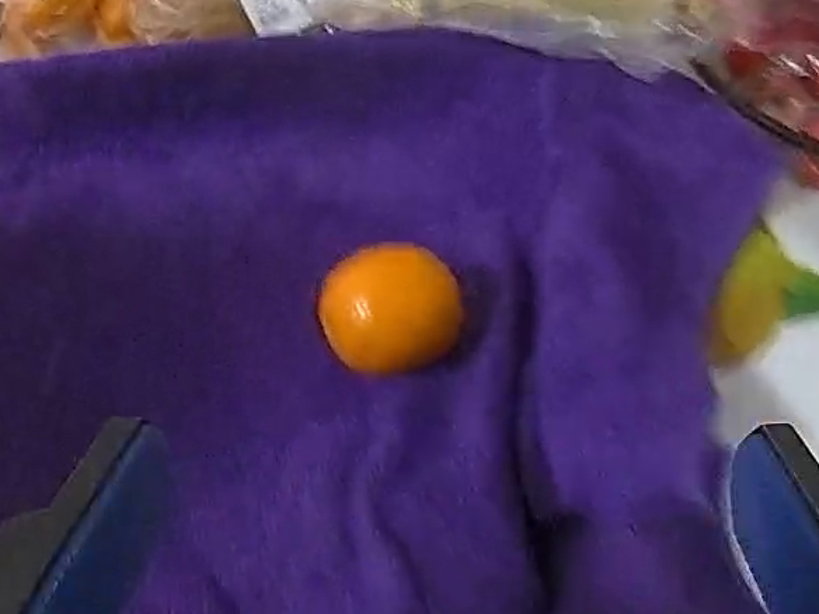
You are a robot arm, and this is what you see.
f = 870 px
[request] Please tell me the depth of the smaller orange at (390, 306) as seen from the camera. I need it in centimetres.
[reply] Around 20.1 centimetres
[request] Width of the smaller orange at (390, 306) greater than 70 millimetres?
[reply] No
